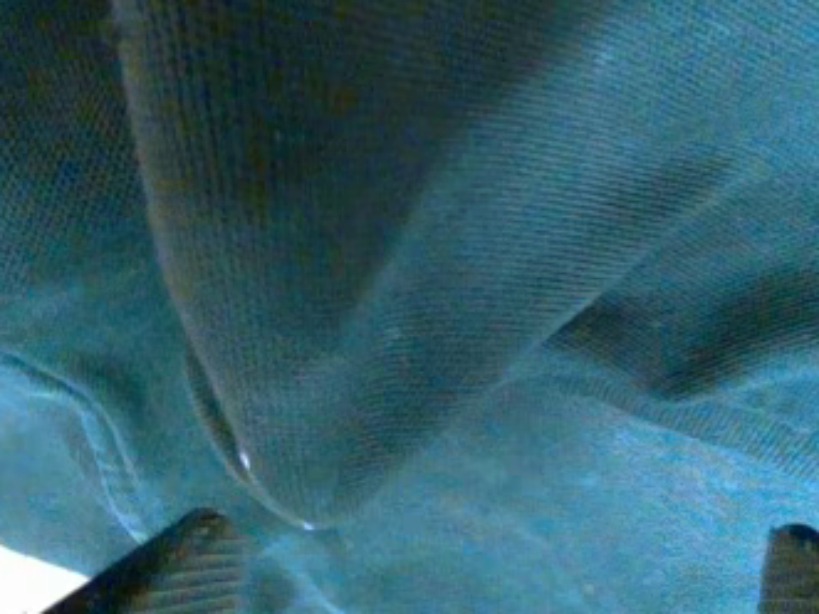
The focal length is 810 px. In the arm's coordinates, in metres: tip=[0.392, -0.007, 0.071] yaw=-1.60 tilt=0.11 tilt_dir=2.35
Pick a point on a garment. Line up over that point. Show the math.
Garment: pixel (548, 204)
Where the gripper would land: (531, 249)
Error right in the picture ≈ 0.003 m
Error up in the picture ≈ 0.022 m
Picture right, in the arm's axes = (cos(yaw), sin(yaw)) = (cos(-1.60), sin(-1.60)) = (-0.029, -1.000)
Picture up, in the arm's axes = (-sin(yaw), cos(yaw)) = (1.000, -0.029)
Move = error right × picture right + error up × picture up = 0.003 × (-0.029, -1.000) + 0.022 × (1.000, -0.029) = (0.022, -0.004) m
Goal = tip + move = (0.392, -0.007) + (0.022, -0.004) = (0.414, -0.011) m
Distance to move = √(0.022² + (-0.004)²) = 0.022 m
Lined up before the move (within 0.02 m)? 0.022 ≥ 0.02, so no
